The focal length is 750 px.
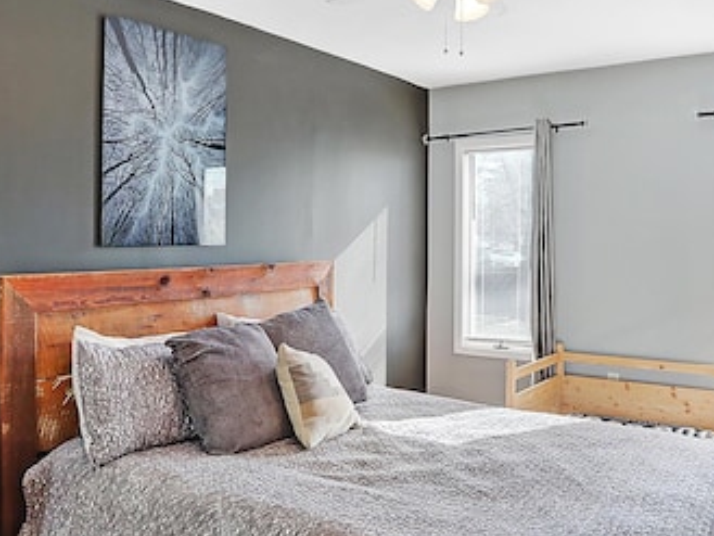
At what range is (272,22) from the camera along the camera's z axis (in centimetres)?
381

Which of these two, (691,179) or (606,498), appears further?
(691,179)

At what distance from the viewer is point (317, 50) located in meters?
4.39

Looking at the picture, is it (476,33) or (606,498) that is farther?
(476,33)

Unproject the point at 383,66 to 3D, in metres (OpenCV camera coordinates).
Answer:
(0.16, -1.30, 4.79)

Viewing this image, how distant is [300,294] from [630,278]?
2.16 m

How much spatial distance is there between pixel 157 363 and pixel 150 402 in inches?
6.5

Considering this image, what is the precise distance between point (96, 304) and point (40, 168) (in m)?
0.59

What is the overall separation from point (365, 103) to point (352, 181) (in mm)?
536

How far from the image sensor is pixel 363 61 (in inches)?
184

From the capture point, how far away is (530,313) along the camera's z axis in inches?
203

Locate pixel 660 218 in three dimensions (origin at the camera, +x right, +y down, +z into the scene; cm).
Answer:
(185, -31, 476)

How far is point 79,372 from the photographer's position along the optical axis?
261 centimetres

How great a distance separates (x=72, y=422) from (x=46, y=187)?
942mm

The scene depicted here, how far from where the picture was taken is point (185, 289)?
337 centimetres

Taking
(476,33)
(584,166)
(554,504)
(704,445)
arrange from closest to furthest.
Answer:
(554,504), (704,445), (476,33), (584,166)

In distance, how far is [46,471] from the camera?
2.64 meters

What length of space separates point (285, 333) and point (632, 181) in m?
2.73

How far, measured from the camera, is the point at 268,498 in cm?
216

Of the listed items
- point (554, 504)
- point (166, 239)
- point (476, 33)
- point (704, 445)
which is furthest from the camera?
point (476, 33)

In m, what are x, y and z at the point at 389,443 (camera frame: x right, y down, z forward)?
(0.11, 0.64, 2.77)

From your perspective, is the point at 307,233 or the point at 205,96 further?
the point at 307,233

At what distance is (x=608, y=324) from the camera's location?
493cm
